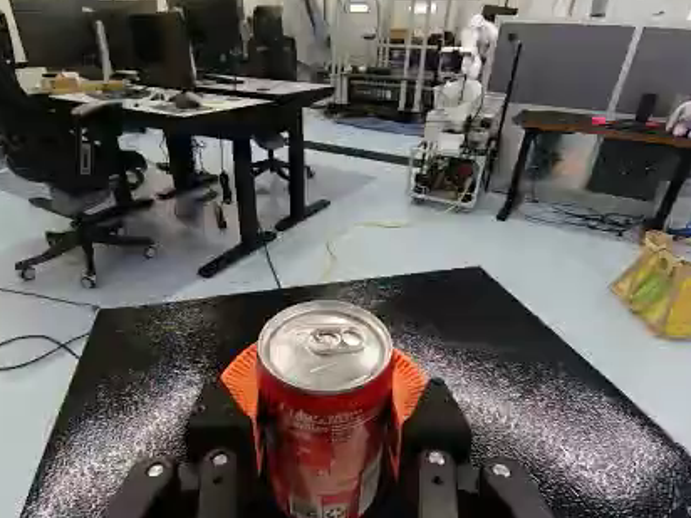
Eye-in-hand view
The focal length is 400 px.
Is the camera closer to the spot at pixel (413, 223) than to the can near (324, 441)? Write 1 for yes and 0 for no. 0
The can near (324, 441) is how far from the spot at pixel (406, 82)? In the real scene, the spot at pixel (406, 82) and the can near (324, 441) are separated by 6.02 m, point to point.
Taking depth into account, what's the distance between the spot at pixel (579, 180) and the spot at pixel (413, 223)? The spot at pixel (413, 223) lies at a distance from the spot at pixel (579, 180) of about 1.32 m.
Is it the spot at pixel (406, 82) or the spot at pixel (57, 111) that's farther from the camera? Between the spot at pixel (406, 82) and the spot at pixel (57, 111), the one lying at greater depth is the spot at pixel (406, 82).
